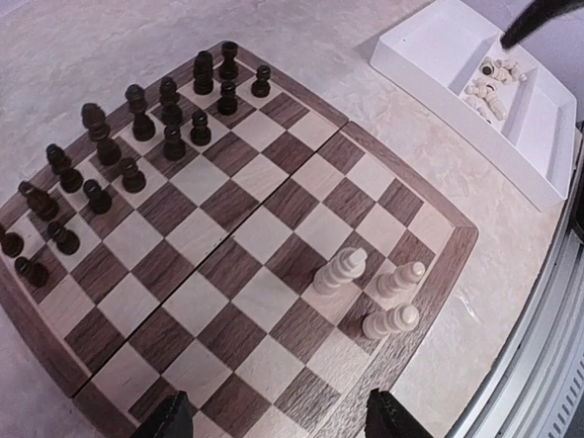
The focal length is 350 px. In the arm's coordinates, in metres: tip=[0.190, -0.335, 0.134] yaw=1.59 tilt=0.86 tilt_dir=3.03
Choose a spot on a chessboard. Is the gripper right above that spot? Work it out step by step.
Chessboard: at (186, 292)
Spot straight below the gripper: (251, 394)
Gap right in the picture ≈ -0.040 m
Gap up in the picture ≈ 0.060 m
Picture right, in the arm's axes = (cos(yaw), sin(yaw)) = (cos(1.59), sin(1.59)) = (-0.019, 1.000)
Picture up, in the arm's axes = (-sin(yaw), cos(yaw)) = (-1.000, -0.019)
Move = gap right × picture right + gap up × picture up = -0.040 × (-0.019, 1.000) + 0.060 × (-1.000, -0.019) = (-0.059, -0.041) m
Goal = tip + move = (0.190, -0.335) + (-0.059, -0.041) = (0.131, -0.376) m
Distance to move = √((-0.059)² + (-0.041)²) = 0.072 m
Lined up (within 0.02 m)? 0.072 ≥ 0.02, so no
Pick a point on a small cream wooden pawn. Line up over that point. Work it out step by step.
Small cream wooden pawn: at (346, 266)
Spot straight below the gripper: (251, 394)
Gap right in the picture ≈ 0.044 m
Gap up in the picture ≈ 0.063 m
Picture right, in the arm's axes = (cos(yaw), sin(yaw)) = (cos(1.59), sin(1.59)) = (-0.019, 1.000)
Picture up, in the arm's axes = (-sin(yaw), cos(yaw)) = (-1.000, -0.019)
Move = gap right × picture right + gap up × picture up = 0.044 × (-0.019, 1.000) + 0.063 × (-1.000, -0.019) = (-0.064, 0.043) m
Goal = tip + move = (0.190, -0.335) + (-0.064, 0.043) = (0.126, -0.292) m
Distance to move = √((-0.064)² + 0.043²) = 0.077 m
Lined up already (within 0.02 m)? 0.077 ≥ 0.02, so no
